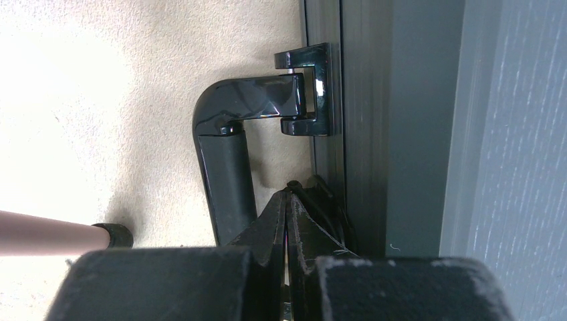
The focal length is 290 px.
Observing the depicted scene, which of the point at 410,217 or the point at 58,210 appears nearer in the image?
the point at 410,217

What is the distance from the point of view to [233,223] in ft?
0.504

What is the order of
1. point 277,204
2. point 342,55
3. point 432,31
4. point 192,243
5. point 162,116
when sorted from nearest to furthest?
point 432,31
point 342,55
point 277,204
point 162,116
point 192,243

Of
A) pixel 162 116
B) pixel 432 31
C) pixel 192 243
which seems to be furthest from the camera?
pixel 192 243

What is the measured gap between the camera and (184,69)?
0.471 ft

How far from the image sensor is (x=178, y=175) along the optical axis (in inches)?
6.28

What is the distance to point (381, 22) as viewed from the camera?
0.234ft

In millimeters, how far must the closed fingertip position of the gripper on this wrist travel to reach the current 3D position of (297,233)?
57

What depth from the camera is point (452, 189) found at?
0.254 ft

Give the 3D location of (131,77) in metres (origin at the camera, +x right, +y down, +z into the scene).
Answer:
(-0.076, -0.042, 0.139)

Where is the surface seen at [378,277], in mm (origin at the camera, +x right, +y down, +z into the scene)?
(10, 12, 32)

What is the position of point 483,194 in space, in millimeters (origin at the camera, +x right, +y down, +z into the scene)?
(55, 9, 81)

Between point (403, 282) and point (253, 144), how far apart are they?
0.137 m

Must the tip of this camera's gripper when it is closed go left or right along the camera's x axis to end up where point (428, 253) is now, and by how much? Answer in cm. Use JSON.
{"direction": "right", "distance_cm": 4.3}

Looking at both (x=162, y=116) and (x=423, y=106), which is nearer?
(x=423, y=106)

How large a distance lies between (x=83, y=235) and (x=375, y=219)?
0.380 feet

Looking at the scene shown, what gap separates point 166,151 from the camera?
0.154m

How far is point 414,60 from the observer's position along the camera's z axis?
2.70 inches

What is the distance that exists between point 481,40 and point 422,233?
51 mm

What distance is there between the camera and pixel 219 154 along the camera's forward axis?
140mm

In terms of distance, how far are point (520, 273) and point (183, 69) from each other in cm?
16.2

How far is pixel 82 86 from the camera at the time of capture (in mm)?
136

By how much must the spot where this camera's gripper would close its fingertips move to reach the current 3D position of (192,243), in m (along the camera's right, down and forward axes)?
(-0.056, 0.022, 0.026)

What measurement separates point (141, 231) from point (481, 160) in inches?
6.55

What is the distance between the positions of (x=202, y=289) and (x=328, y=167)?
104 millimetres

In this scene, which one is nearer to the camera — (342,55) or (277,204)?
(342,55)

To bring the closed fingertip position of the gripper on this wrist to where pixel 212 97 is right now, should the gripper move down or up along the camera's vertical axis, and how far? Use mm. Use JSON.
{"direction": "up", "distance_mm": 56}
